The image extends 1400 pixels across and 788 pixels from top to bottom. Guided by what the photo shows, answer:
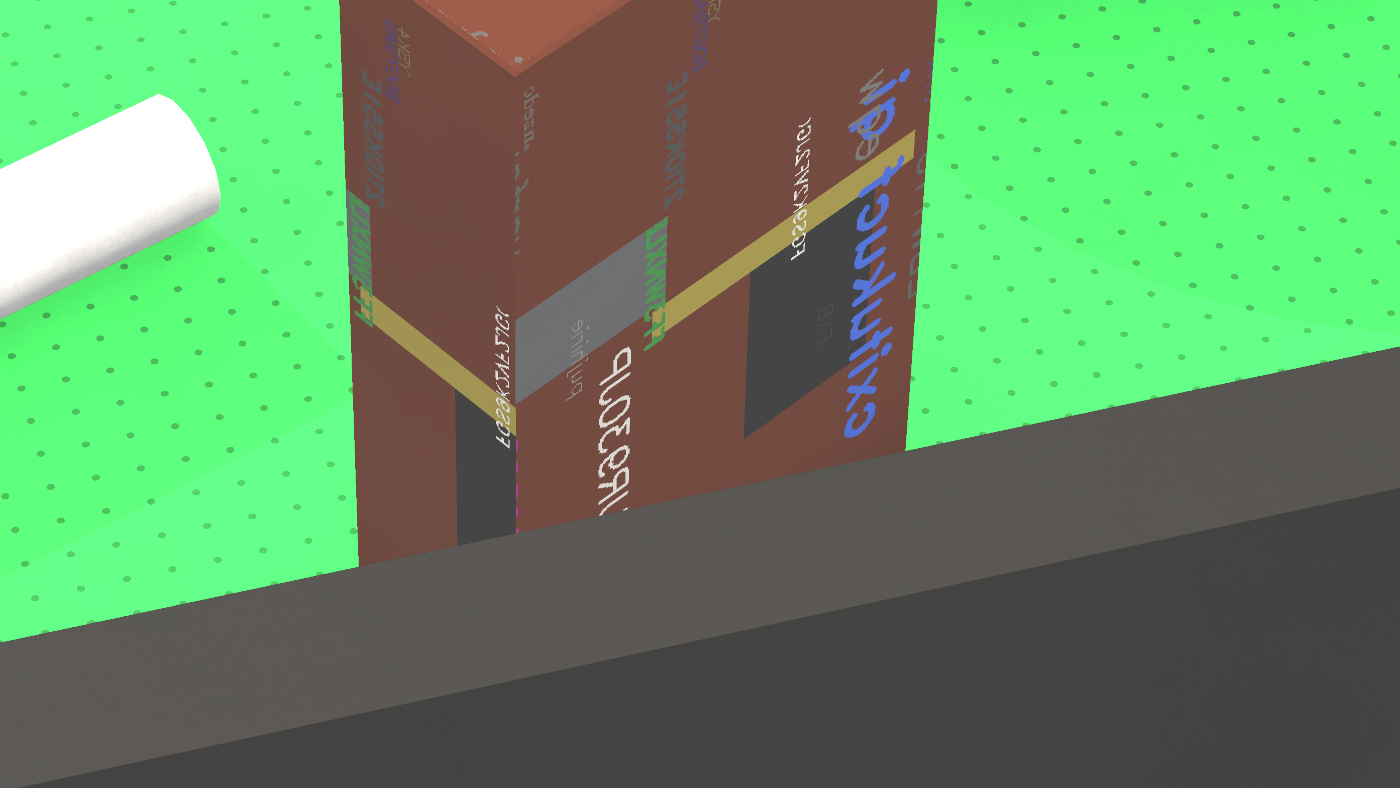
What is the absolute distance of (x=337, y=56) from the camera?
111.1 cm

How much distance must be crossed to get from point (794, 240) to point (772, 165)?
0.023 meters

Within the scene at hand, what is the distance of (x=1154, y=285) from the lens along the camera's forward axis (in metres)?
1.075

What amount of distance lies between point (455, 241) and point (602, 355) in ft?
0.125

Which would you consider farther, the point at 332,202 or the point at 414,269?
the point at 332,202

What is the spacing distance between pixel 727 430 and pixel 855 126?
2.38 inches

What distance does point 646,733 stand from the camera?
25.01 inches

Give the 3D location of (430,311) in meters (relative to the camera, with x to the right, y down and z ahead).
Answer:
(-0.043, -0.013, 0.927)

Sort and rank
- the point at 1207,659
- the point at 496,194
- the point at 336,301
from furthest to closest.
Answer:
the point at 336,301 > the point at 496,194 > the point at 1207,659

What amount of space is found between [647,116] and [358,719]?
0.295m

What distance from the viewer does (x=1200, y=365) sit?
1061mm

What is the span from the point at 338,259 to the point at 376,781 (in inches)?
17.85

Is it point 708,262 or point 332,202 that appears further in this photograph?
point 332,202

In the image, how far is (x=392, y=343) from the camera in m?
0.943

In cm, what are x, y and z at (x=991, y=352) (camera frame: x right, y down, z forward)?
(5.3, -0.8, 106.3)

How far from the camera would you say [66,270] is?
41.47 inches

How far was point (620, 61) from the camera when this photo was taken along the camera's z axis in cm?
88.8

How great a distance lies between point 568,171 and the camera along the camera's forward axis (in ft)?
2.935

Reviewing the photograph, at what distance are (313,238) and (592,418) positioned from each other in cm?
15.0

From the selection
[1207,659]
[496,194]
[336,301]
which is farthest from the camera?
[336,301]

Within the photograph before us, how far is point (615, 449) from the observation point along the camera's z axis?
954 millimetres

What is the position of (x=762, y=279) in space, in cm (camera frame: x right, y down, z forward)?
(1.0, -1.9, 95.8)

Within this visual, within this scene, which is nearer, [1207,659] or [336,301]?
[1207,659]
